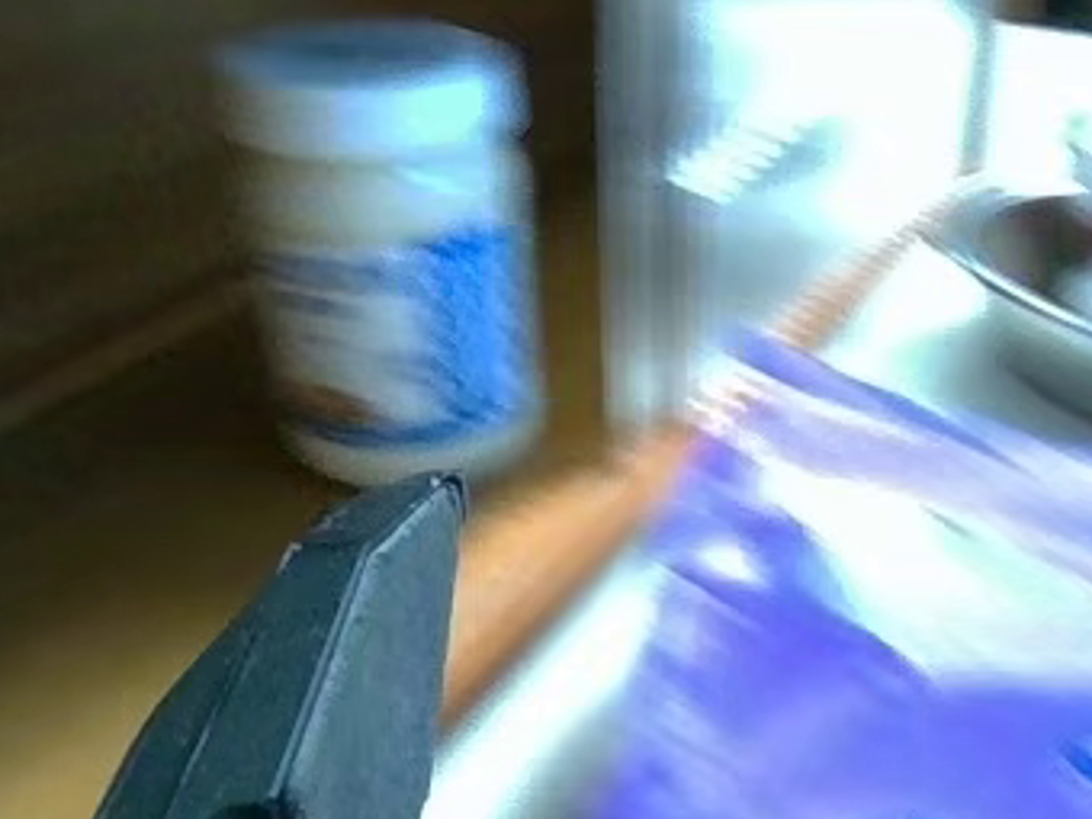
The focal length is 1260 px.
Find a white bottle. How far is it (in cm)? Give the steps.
Pixel: (387, 200)
Edge pixels: (255, 264), (526, 233)
Apparent span = sqrt((526 - 255)^2 + (264 - 233)^2) = 273 px
True span: about 6.1 cm
Distance from the camera = focal length * true span / apparent span = 1260 * 6.1 / 273 = 28.2 cm
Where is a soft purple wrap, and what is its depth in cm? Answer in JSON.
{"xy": [913, 714], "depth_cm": 19.8}
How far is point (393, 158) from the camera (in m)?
0.260
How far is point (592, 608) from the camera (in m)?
0.259
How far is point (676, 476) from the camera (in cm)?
30.2
